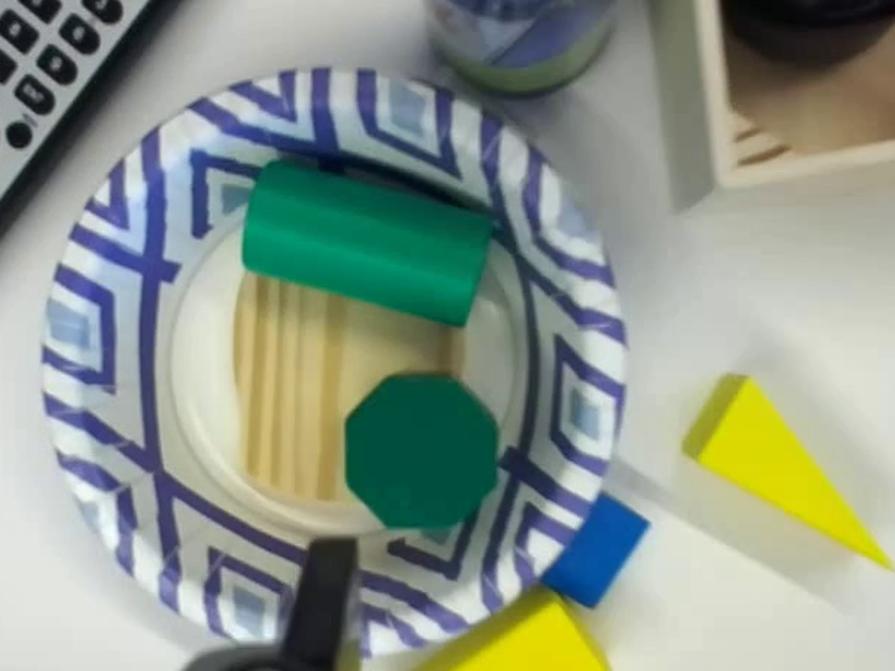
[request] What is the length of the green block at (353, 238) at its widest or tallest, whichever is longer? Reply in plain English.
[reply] Probably 2.5 in.
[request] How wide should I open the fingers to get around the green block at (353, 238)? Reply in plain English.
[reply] Close to 1.1 in.
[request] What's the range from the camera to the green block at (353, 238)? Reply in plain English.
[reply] Close to 10.8 in.
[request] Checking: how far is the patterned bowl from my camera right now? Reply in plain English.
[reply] I'd estimate 11.6 in.
